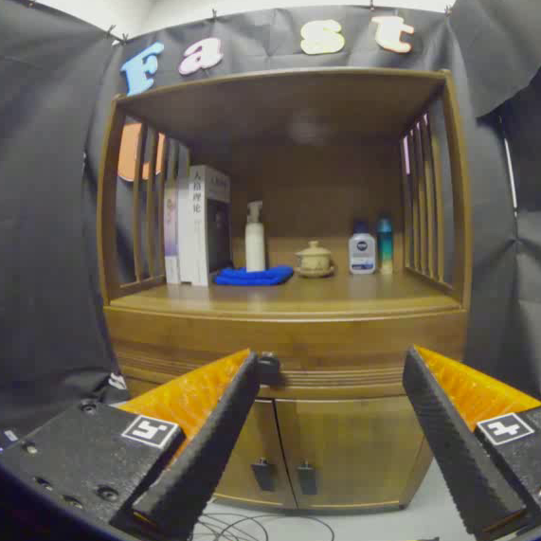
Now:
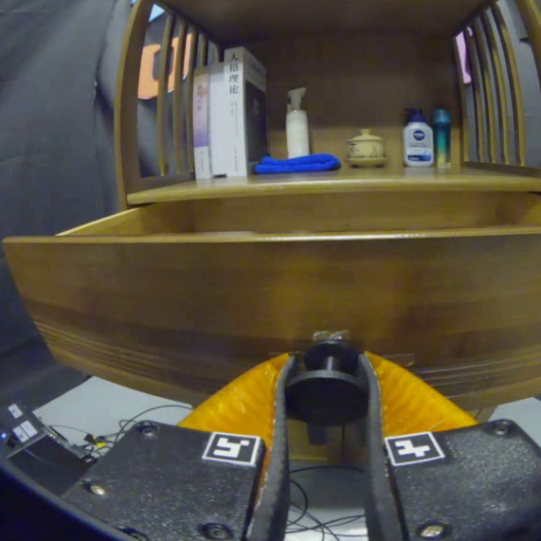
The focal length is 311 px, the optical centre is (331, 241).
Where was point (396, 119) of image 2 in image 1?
[345, 227]
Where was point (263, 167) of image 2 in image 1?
[222, 279]
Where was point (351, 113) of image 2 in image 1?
[305, 221]
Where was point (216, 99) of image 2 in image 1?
[183, 213]
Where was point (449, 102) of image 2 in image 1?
[394, 208]
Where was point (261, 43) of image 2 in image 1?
[226, 148]
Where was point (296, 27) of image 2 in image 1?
[255, 138]
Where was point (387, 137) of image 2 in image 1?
[335, 248]
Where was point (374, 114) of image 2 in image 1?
[327, 220]
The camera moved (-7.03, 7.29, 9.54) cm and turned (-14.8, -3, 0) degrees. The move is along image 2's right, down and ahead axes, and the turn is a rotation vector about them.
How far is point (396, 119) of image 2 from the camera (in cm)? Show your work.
Same point in image 1: (345, 227)
Lens distortion: too large to triangulate
Depth by eye ~ 60.1 cm
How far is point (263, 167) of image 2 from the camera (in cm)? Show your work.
Same point in image 1: (222, 279)
Lens distortion: too large to triangulate
Depth by eye ~ 49.3 cm
